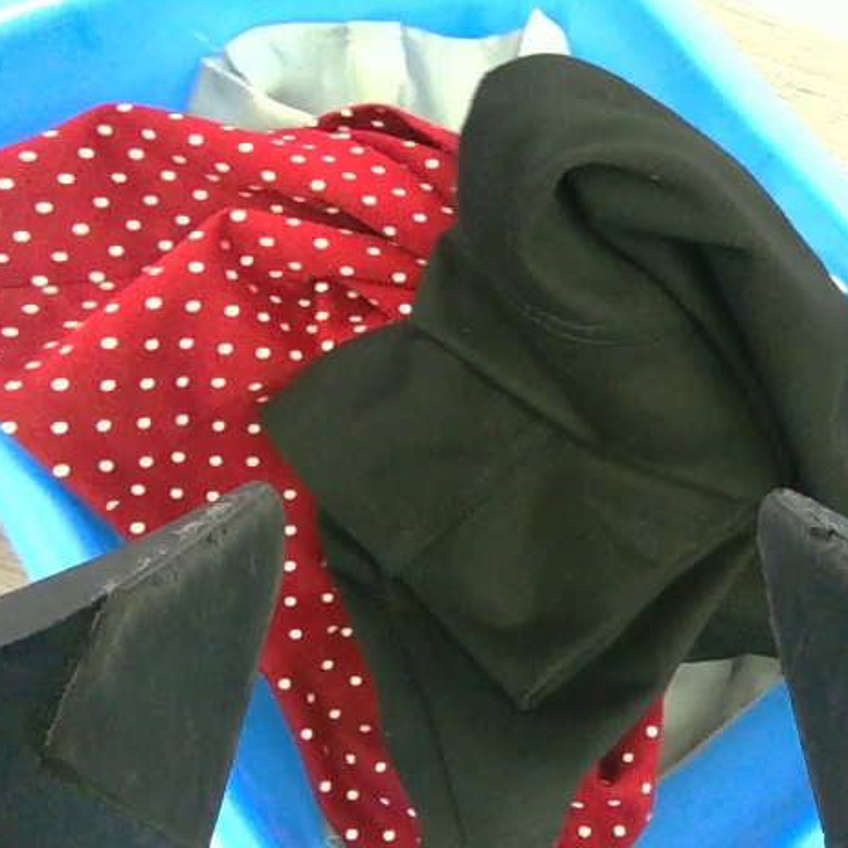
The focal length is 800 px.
Input: Check the distance from my fingertips to the blue bin at pixel (x=92, y=35). [centimeters]
Output: My estimate: 26.1 centimetres.
